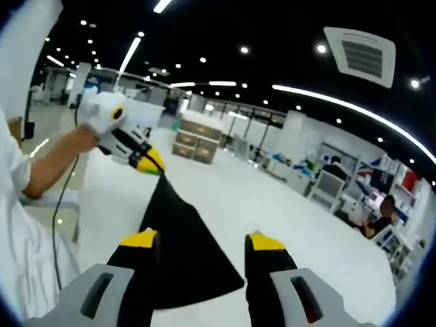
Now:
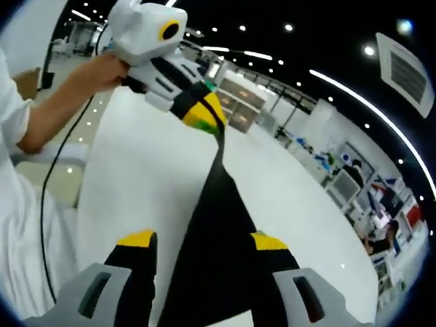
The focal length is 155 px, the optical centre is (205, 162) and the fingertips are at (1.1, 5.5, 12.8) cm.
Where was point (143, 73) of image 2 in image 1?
[107, 143]
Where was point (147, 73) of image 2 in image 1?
[110, 143]
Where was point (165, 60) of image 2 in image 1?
[121, 130]
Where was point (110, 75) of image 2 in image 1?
[88, 143]
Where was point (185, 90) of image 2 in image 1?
[135, 150]
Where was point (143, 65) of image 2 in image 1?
[107, 138]
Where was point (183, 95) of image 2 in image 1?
[133, 154]
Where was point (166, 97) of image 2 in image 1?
[123, 157]
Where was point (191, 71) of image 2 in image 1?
[138, 134]
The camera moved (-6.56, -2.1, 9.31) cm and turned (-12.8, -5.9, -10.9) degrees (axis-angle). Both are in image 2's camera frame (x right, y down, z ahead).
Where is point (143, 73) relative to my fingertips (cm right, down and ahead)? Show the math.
In image 1: (107, 143)
Lens distortion: too large to triangulate
Estimated depth ≈ 13.9 cm
Right of the camera ≈ -6.8 cm
Down from the camera ≈ -9.9 cm
Offset = (right, down, depth) − fingertips = (-6.8, -9.9, 13.9) − (1.1, 5.5, 12.8) = (-7.9, -15.4, 1.1) cm
Is that point where the fingertips would close? no
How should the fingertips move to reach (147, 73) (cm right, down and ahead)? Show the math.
In image 1: (110, 143)
Lens distortion: too large to triangulate
Estimated depth ≈ 14.1 cm
Right of the camera ≈ -6.4 cm
Down from the camera ≈ -9.8 cm
Offset = (right, down, depth) − fingertips = (-6.4, -9.8, 14.1) − (1.1, 5.5, 12.8) = (-7.5, -15.3, 1.3) cm
Is that point where the fingertips would close? no
